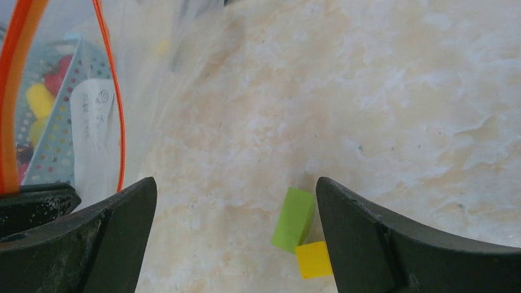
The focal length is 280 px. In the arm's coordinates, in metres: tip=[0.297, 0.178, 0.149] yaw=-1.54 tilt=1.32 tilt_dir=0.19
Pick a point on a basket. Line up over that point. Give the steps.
Basket: pixel (50, 169)
Where the gripper would land: (309, 216)
Offset right in the picture: about -0.349 m
Offset up in the picture: about 0.084 m
Picture right, in the arm's axes = (cos(yaw), sin(yaw)) = (cos(-1.54), sin(-1.54)) = (0.031, -1.000)
Picture up, in the arm's axes = (-sin(yaw), cos(yaw)) = (1.000, 0.031)
Move = offset right * picture right + offset up * picture up = -0.349 * (0.031, -1.000) + 0.084 * (1.000, 0.031) = (0.073, 0.352) m
Goal = tip + move = (0.297, 0.178) + (0.073, 0.352) = (0.370, 0.530) m
Length of the move = sqrt(0.073^2 + 0.352^2) = 0.359 m
Lined up before the move (within 0.02 m)? 0.359 >= 0.02, so no
